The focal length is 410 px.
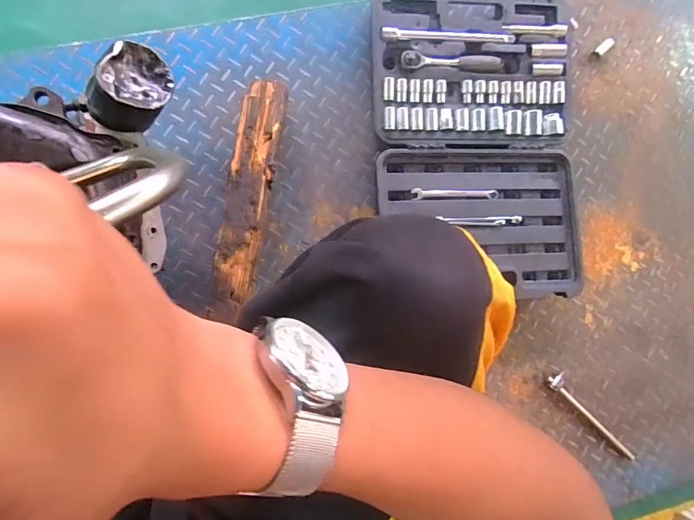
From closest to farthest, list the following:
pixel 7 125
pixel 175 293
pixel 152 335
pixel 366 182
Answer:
1. pixel 152 335
2. pixel 7 125
3. pixel 175 293
4. pixel 366 182

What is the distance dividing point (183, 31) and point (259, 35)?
0.431 feet

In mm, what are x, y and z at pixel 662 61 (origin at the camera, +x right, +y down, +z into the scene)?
(621, -397, 902)

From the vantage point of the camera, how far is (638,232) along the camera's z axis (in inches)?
35.53

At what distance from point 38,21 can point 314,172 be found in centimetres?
144.5

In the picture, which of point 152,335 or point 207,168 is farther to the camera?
point 207,168

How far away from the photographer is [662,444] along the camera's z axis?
0.88 meters

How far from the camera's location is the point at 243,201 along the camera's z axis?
62.8cm

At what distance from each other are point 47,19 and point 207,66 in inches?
48.43

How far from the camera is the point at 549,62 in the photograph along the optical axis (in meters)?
0.80

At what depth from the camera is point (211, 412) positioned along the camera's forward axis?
115mm

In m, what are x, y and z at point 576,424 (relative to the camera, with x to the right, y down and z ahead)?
(0.444, 0.324, 0.857)

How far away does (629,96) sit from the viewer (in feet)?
2.88

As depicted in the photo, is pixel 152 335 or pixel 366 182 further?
pixel 366 182

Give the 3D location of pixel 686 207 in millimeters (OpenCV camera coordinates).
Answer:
(691, -109, 936)

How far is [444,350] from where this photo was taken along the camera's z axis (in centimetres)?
24.3

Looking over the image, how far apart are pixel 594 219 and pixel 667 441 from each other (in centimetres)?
46.3

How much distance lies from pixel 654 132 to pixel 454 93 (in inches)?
18.09

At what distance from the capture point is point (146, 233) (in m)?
0.42

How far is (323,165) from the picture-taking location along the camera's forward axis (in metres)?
0.76

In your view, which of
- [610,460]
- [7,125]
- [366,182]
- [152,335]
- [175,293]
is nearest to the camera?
[152,335]

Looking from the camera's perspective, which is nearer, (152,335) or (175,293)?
(152,335)

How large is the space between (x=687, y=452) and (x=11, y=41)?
2304mm
